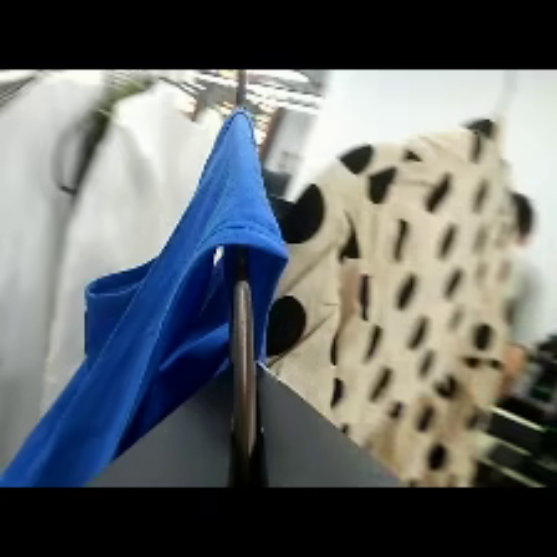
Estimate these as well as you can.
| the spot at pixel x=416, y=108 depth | 290.0 cm |
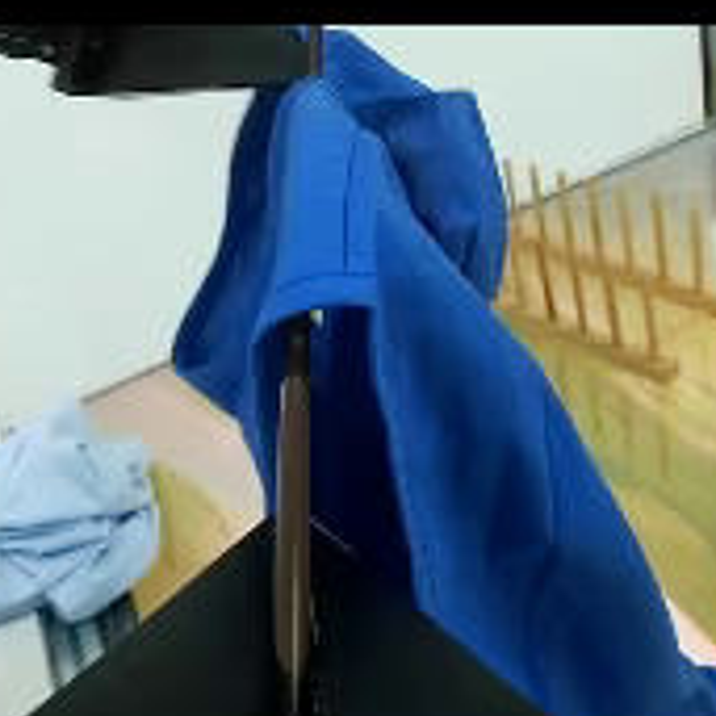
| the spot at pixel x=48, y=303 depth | 106.5 cm |
